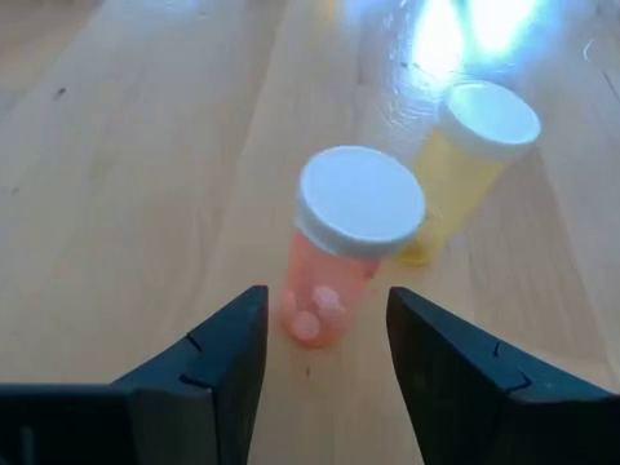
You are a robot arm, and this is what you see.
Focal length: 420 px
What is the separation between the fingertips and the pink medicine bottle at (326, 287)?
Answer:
0.8cm
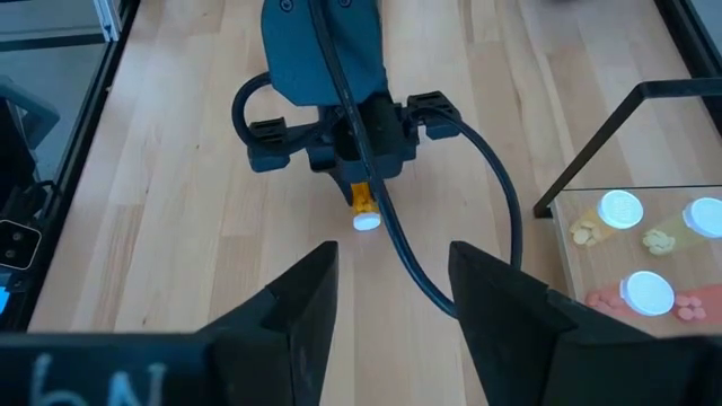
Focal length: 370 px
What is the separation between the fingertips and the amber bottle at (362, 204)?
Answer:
23.9cm
